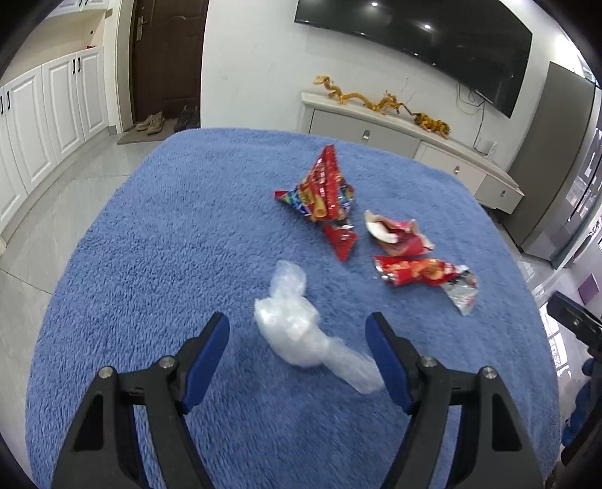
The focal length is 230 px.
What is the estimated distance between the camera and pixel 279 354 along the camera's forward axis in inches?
4.91

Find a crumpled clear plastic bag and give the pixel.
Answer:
(301,331)

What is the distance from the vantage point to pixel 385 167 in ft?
1.096

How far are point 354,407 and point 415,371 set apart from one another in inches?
2.90

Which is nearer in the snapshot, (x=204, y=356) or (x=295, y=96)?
(x=204, y=356)

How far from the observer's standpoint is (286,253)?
0.190 metres

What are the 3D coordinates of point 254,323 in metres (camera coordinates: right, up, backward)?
(-0.029, -0.047, -0.148)

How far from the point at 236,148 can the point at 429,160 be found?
120.6 centimetres

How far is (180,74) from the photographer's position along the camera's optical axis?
4.204 feet

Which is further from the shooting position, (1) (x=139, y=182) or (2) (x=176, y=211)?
(1) (x=139, y=182)

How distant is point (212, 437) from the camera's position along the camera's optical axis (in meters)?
0.093

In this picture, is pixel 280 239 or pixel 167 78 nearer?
pixel 280 239

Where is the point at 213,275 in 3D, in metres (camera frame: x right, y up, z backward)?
(-0.064, -0.017, -0.166)

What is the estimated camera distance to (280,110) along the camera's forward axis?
116.4 cm

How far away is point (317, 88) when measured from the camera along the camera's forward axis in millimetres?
1055

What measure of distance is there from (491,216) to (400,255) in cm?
202.5

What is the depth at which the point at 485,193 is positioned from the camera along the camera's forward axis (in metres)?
1.198

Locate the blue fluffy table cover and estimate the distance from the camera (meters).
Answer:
(169, 245), 0.176 meters
